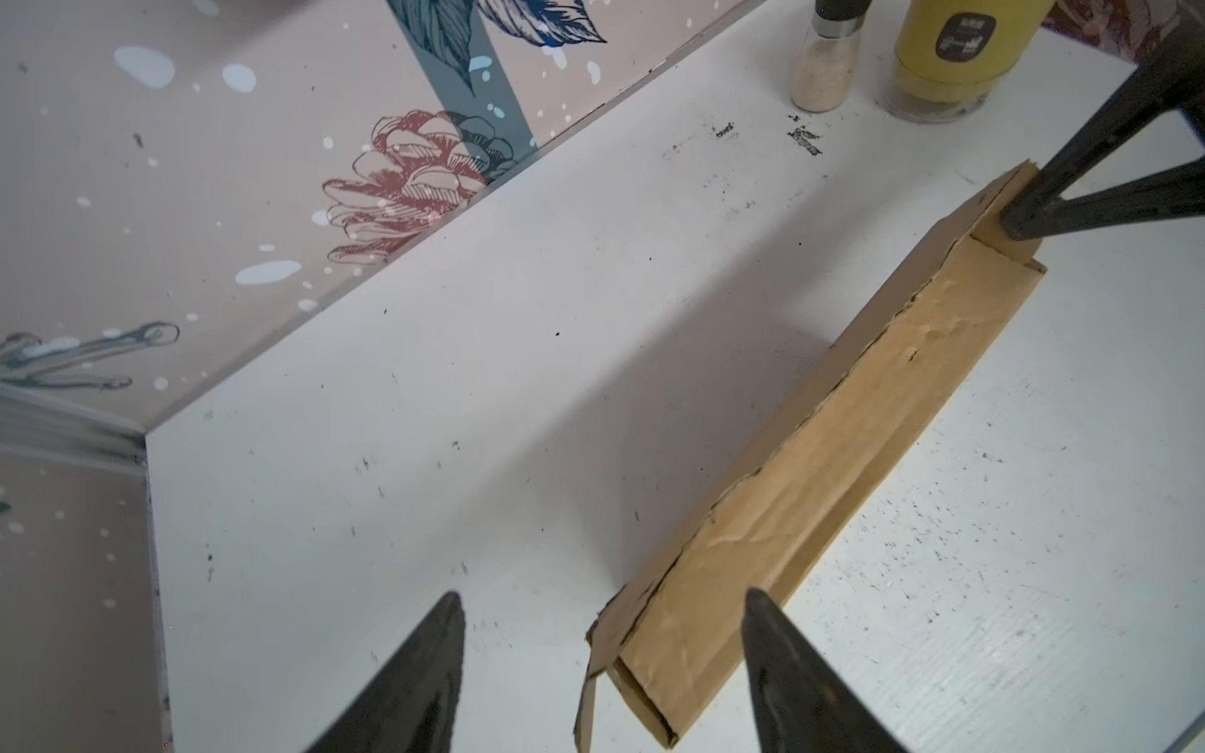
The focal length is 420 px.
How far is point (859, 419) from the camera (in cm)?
20.3
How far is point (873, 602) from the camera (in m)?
0.31
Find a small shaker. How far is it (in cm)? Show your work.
Position in the image: (821, 59)
Edges: (802, 47), (857, 60)
Span in pixels = √((857 − 802)² + (60 − 47)²) = 57 px
True span ≈ 5.8 cm
Depth = focal length × true span / span in pixels = 420 × 5.8 / 57 = 42.7 cm
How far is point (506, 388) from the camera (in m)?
0.44
